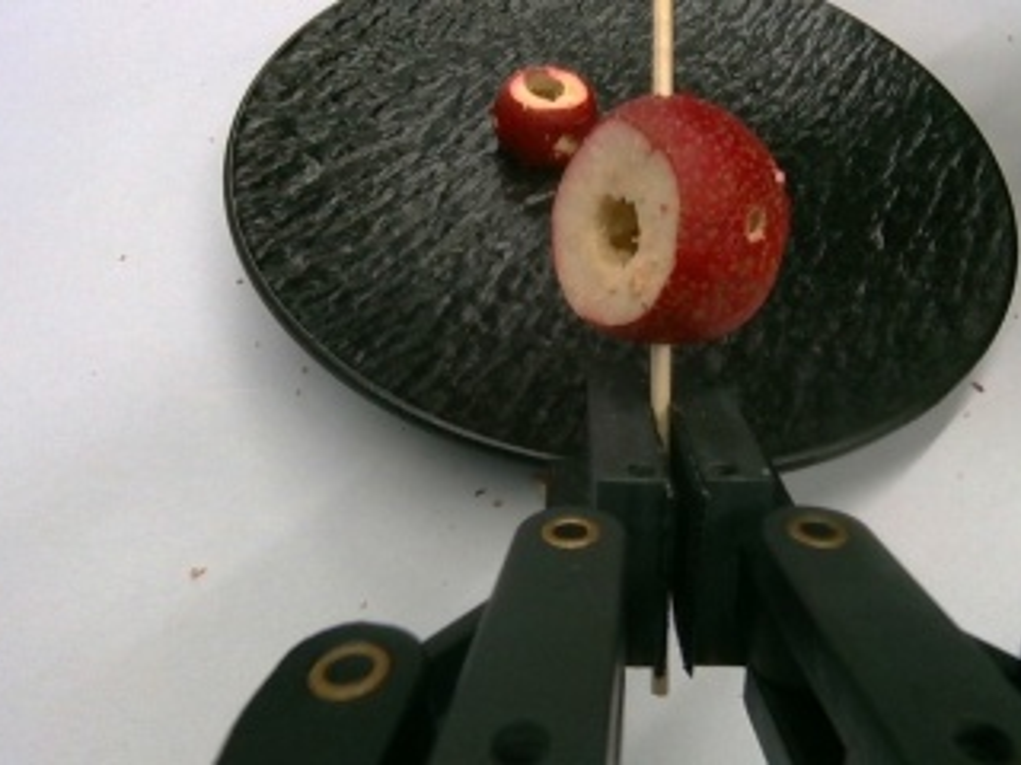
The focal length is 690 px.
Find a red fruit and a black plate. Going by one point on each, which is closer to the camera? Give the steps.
Red fruit: pixel (668, 202), depth ≈ 7.4 cm
Black plate: pixel (387, 218), depth ≈ 17.5 cm
Depths: 7.4 < 17.5
Closer to the camera: red fruit
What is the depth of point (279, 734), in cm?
5.0
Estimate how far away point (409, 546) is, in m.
0.142
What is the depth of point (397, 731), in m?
0.051
